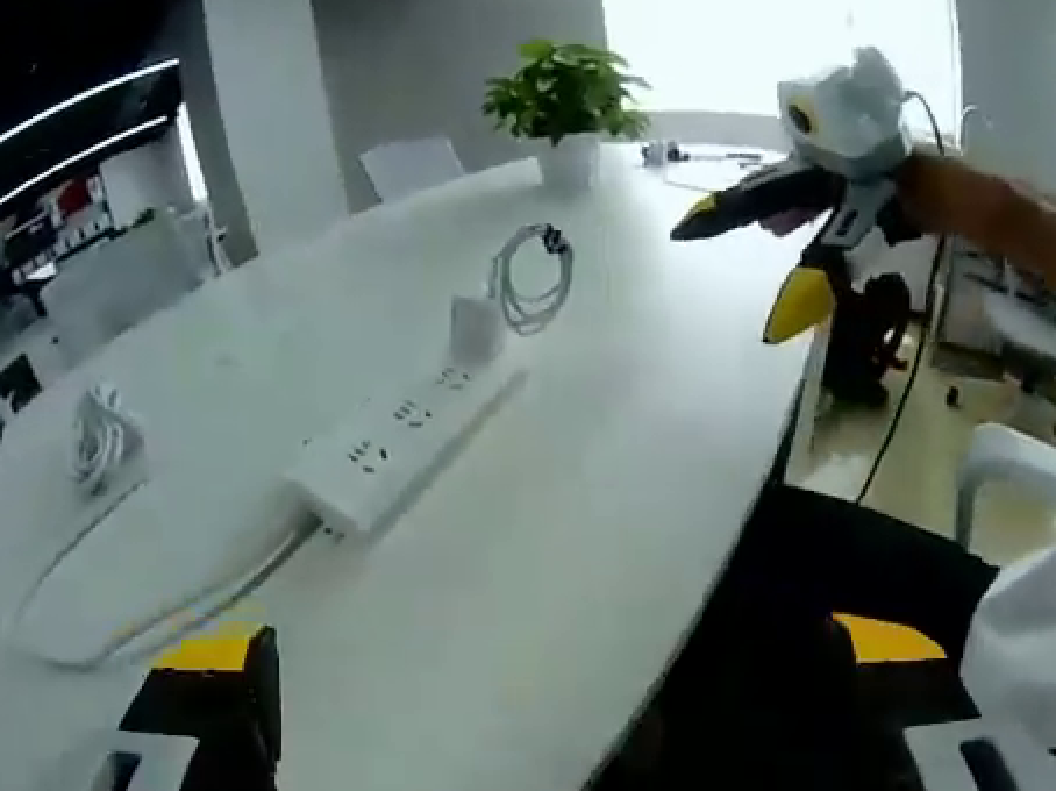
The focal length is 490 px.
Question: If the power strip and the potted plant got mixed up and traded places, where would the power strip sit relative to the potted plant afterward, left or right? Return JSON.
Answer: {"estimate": "right"}

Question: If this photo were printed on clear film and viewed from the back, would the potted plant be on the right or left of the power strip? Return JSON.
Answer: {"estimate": "left"}

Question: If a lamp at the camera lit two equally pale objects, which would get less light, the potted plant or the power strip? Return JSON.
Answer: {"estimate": "the potted plant"}

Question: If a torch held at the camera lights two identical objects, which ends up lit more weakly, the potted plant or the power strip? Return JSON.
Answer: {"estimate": "the potted plant"}

